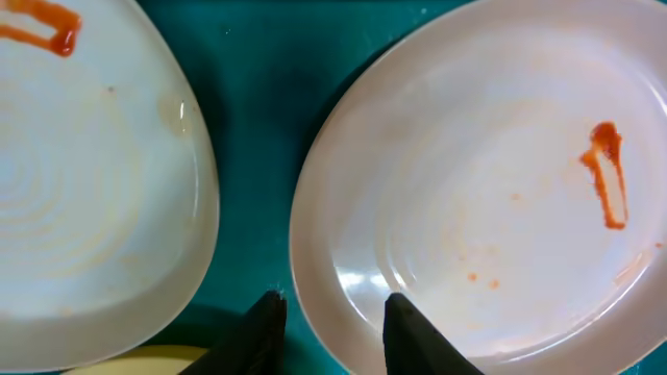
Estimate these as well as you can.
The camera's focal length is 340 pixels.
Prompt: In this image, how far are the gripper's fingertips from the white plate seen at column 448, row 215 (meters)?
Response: roughly 0.078 meters

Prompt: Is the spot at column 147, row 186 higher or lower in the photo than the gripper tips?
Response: higher

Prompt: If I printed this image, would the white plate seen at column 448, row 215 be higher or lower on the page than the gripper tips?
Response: higher

